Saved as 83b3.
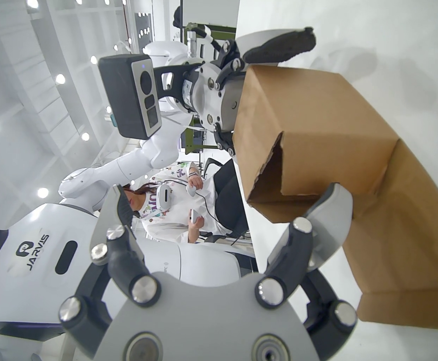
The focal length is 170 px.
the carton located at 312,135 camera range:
0.08m
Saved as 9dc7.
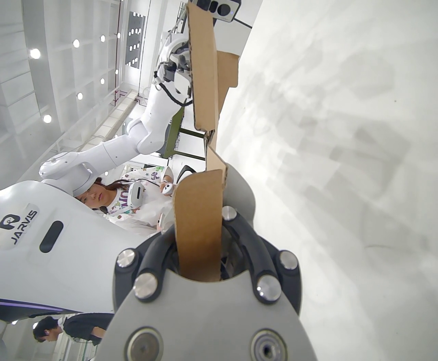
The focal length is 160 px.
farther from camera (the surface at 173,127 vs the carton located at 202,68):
the surface at 173,127
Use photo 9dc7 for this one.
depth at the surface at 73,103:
4.49m
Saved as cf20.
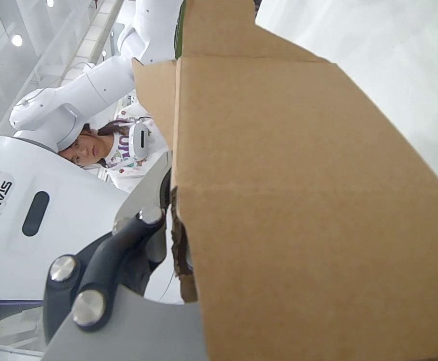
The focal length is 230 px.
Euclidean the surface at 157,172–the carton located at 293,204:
0.07m
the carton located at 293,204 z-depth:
0.06m
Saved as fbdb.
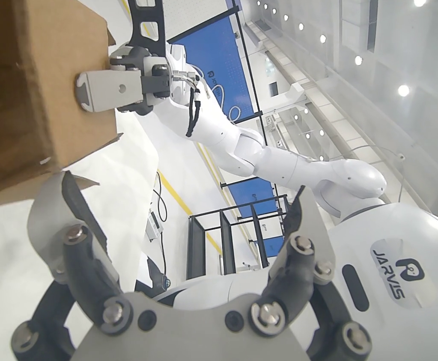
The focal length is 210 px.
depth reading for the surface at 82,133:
0.10m
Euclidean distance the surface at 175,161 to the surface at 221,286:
2.05m
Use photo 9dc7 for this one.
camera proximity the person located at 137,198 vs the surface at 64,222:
the surface at 64,222
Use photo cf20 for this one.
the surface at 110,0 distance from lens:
4.87m
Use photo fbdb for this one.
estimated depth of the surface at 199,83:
0.26m
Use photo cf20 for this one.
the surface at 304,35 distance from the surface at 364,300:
0.40m
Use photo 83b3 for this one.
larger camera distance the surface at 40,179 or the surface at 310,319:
the surface at 40,179
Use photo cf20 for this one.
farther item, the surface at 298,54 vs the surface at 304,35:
the surface at 304,35
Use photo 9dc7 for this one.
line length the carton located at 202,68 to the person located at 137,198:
0.97m
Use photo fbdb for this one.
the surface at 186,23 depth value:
2.37m
